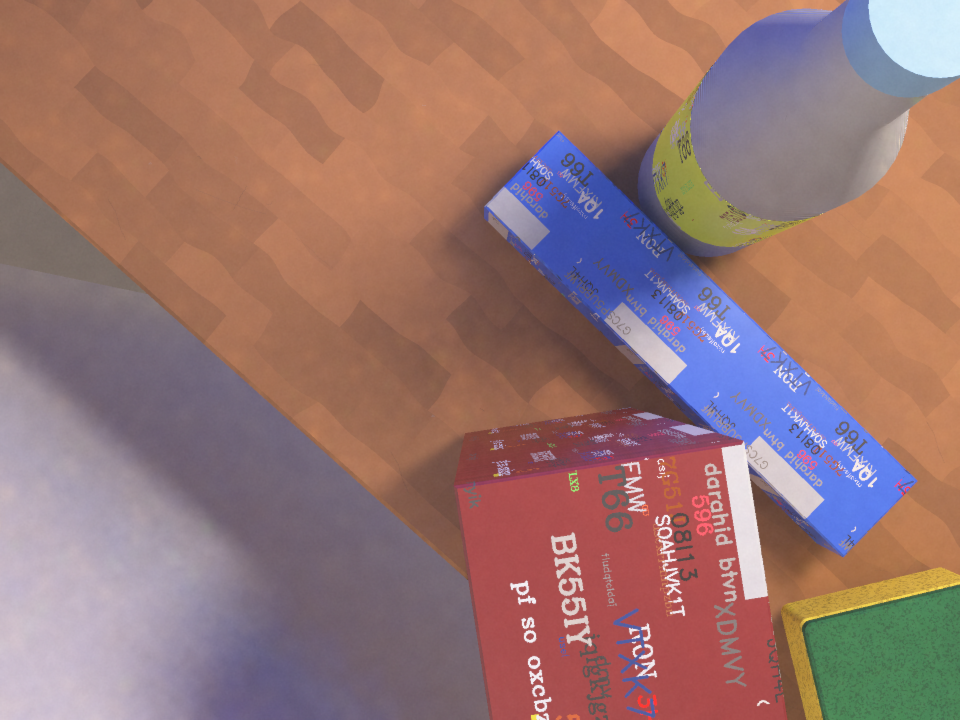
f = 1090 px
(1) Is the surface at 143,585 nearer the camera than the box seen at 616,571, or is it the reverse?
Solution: the box seen at 616,571
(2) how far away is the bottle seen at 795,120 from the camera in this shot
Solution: ~11.3 inches
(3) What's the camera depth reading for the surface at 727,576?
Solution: ~10.2 inches
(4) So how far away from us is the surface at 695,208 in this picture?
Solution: ~14.9 inches
